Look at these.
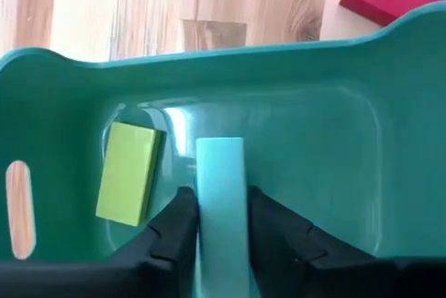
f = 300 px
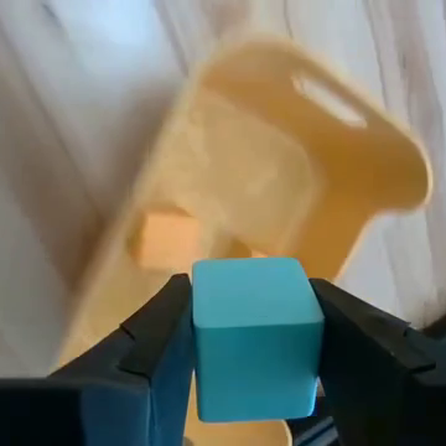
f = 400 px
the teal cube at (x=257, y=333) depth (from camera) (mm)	86
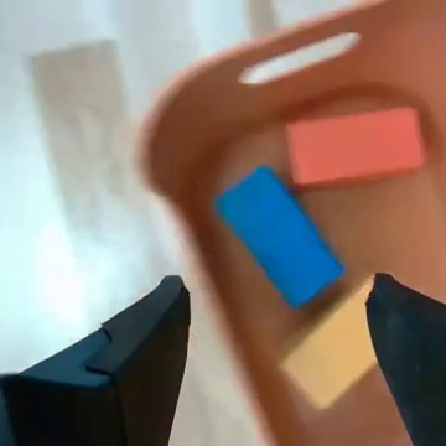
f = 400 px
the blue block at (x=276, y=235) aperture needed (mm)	30
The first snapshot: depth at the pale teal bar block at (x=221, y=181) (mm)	93
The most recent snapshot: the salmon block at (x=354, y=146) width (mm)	30
